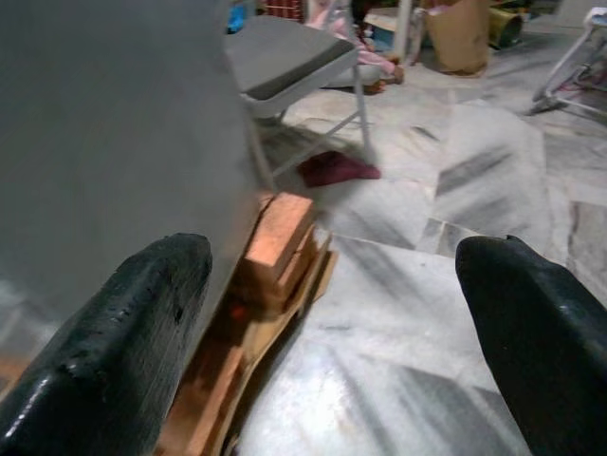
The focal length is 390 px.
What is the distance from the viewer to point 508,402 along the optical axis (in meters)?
0.08

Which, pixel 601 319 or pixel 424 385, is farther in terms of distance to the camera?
pixel 424 385

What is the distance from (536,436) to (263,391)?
2.584 feet

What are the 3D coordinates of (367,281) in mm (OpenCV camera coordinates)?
(155, 142, 944)

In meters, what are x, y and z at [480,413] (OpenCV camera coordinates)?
(0.343, 0.370, 0.743)

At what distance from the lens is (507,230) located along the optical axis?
102.7 cm

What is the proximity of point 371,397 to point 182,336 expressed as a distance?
778 millimetres

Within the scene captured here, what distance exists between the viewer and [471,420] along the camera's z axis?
2.417 ft

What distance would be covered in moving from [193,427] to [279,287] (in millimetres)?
301

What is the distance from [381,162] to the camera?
4.057 feet

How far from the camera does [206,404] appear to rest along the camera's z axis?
0.70 metres

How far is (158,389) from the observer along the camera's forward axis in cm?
7.2

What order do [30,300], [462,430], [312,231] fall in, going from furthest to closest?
[312,231]
[462,430]
[30,300]

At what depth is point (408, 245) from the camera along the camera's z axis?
1.01 metres

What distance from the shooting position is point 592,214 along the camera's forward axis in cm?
105.0

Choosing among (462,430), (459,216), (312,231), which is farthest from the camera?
(459,216)

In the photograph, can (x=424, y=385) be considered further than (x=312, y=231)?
No

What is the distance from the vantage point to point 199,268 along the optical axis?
94mm

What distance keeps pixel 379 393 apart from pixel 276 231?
39.5cm

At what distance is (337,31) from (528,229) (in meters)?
0.76

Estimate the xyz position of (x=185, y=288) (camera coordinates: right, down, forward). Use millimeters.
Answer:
(-26, 14, 83)

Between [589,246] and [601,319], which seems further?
[589,246]

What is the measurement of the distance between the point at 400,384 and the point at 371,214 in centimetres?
46.8
